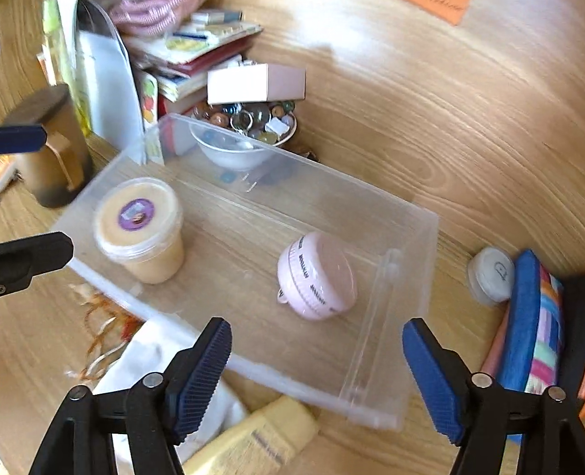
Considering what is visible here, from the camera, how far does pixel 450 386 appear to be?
0.202 feet

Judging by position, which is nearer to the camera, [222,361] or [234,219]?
[222,361]

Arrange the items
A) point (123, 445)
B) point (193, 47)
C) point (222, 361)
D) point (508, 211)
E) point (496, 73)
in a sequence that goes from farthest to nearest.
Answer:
point (508, 211)
point (193, 47)
point (496, 73)
point (123, 445)
point (222, 361)

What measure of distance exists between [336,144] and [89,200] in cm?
25.0

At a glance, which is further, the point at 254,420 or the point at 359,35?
the point at 359,35

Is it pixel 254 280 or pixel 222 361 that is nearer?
pixel 222 361

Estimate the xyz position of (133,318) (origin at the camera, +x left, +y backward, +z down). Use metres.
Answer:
(0.118, -0.179, 0.057)

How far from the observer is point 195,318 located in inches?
8.27

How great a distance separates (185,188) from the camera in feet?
0.92

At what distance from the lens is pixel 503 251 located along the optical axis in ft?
0.86

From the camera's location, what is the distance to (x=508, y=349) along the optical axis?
184 mm

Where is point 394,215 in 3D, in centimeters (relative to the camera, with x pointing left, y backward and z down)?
(-8.2, -22.0, -1.8)

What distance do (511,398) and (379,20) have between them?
0.27 metres

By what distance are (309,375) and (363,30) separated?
296 millimetres

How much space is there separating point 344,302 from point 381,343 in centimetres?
6.2

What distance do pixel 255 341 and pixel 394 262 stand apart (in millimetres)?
138

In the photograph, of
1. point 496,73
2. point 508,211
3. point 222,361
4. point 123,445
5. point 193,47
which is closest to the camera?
point 222,361

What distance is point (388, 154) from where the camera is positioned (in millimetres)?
276

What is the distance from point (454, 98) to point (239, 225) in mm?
230

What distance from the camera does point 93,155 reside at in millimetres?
291

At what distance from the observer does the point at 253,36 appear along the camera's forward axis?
0.821 feet

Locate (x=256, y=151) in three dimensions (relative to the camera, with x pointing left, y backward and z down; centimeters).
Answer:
(3.1, -22.9, -7.2)

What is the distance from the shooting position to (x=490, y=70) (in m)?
0.16
